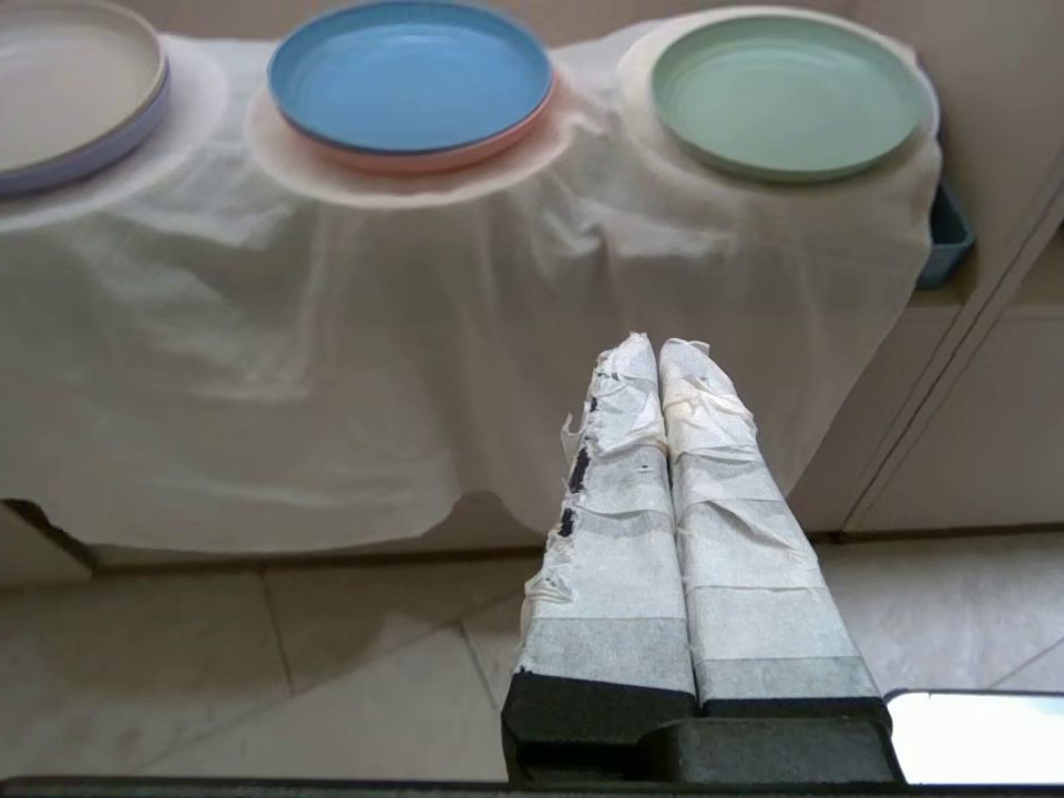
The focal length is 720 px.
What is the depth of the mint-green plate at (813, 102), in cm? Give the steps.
Real span: about 20.6 cm
Endpoints: (652, 85), (931, 115)
Apparent span = sqrt((931 - 652)^2 + (115 - 85)^2) = 281 px
Distance from the camera = focal length * real span / apparent span = 720 * 20.6 / 281 = 52.8 cm
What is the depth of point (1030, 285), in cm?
55.1
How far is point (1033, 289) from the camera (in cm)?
54.9
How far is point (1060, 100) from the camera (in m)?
0.430
